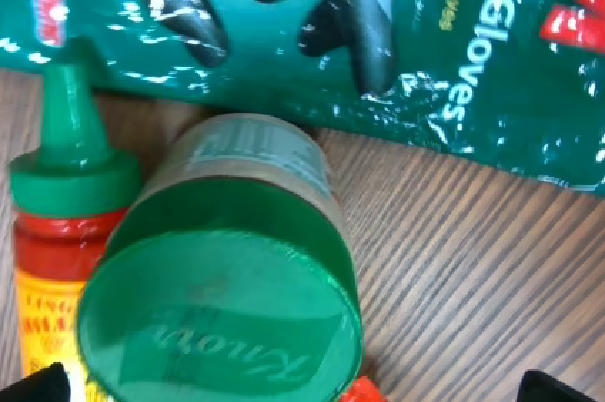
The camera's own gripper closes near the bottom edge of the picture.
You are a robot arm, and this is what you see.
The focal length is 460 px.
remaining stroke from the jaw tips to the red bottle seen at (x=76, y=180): 60mm.
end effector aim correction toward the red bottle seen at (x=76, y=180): Left: 66mm and up: 24mm.
